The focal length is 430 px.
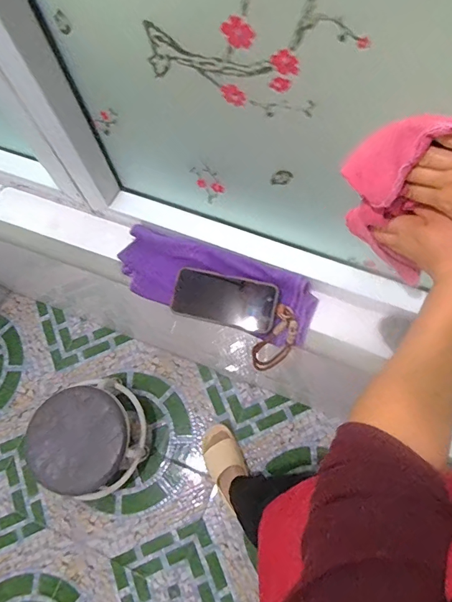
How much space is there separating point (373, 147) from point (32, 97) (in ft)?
1.297

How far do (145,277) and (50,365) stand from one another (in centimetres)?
81.3

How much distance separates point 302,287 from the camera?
66.6cm

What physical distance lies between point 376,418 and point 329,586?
0.131m

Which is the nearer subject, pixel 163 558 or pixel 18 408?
pixel 163 558

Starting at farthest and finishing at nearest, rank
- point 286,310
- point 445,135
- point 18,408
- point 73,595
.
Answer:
point 18,408, point 73,595, point 286,310, point 445,135

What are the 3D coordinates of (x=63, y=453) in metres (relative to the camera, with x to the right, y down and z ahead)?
(-0.412, 0.387, 1.080)

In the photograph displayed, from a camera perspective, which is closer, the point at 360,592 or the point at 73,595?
the point at 360,592

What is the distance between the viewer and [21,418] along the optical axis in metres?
1.306

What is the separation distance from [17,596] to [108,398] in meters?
0.596

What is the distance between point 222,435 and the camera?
4.141 feet

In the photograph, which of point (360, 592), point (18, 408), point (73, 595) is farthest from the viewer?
point (18, 408)

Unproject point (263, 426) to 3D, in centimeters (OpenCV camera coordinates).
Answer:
(10.9, 37.2, 125.9)

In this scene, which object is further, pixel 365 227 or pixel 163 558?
pixel 163 558

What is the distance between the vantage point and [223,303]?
0.679 meters

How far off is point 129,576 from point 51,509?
288 mm

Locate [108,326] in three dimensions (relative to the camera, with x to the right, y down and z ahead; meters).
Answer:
(-0.379, 0.081, 1.378)

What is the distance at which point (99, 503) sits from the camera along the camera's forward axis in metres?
1.197

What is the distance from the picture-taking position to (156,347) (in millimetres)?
1347

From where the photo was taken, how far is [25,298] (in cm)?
141.1

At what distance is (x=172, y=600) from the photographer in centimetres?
113.1

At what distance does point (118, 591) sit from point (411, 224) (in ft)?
3.949

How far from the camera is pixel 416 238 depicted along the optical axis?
0.434 m
